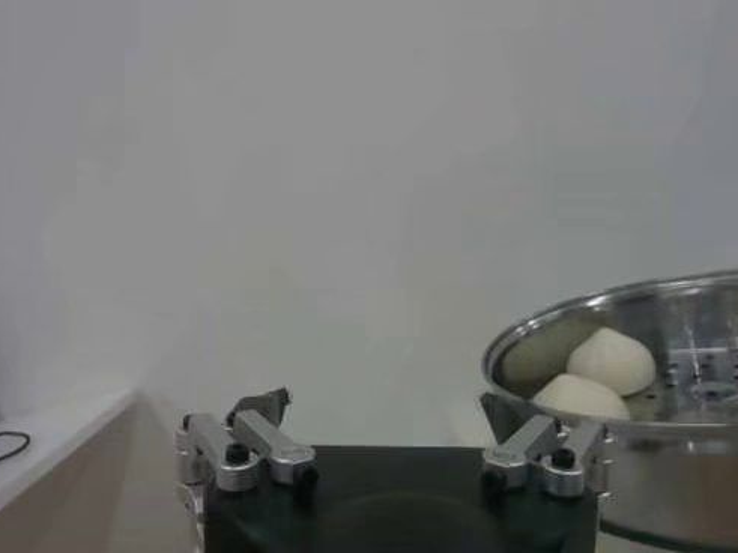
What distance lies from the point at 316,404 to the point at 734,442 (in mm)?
559

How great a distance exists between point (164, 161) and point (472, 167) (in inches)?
16.75

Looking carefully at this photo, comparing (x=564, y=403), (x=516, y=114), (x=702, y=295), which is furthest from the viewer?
(x=516, y=114)

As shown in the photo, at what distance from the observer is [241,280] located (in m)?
0.70

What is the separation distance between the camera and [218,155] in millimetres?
682

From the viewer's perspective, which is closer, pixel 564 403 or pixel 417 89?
pixel 564 403

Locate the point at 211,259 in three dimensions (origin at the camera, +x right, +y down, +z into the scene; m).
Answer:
(-0.225, -0.024, 0.702)

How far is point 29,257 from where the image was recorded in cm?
72.2

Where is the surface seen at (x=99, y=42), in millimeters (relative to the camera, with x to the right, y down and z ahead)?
(-371, -322, 675)

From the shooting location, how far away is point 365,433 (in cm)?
72.1

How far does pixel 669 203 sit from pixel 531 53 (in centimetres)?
26.6

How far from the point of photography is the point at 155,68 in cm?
67.4

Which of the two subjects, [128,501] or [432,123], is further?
[128,501]

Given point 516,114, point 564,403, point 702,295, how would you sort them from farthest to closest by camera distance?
point 516,114 > point 702,295 > point 564,403

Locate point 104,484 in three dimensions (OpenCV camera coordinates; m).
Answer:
(-0.412, 0.323, 0.760)

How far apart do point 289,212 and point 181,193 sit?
157 millimetres

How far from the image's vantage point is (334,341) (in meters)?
0.71

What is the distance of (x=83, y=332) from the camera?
731 mm

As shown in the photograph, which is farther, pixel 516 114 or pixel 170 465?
pixel 170 465

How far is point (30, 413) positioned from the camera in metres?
0.74

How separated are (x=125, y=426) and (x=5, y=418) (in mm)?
195

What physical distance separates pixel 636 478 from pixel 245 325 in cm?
55.4

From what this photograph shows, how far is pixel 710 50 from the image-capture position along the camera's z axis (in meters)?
0.61
